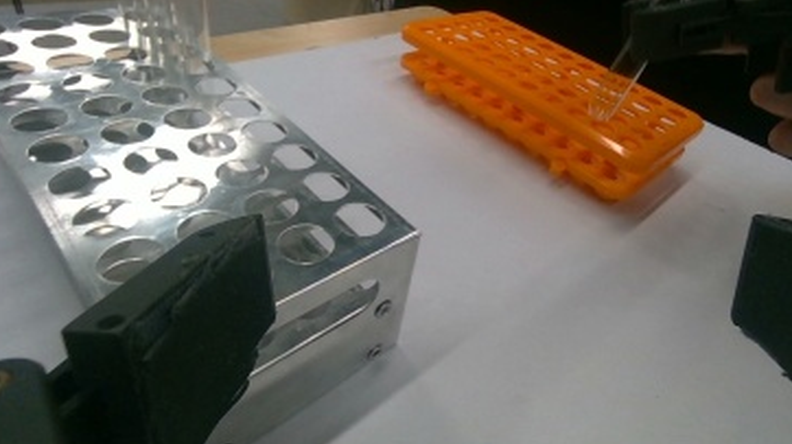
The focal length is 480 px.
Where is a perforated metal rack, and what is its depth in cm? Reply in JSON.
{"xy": [152, 152], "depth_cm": 18.5}
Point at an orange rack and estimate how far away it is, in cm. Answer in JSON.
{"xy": [521, 84], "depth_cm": 36.7}
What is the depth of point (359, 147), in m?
0.344
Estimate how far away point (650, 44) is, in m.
0.221
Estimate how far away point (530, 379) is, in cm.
22.4
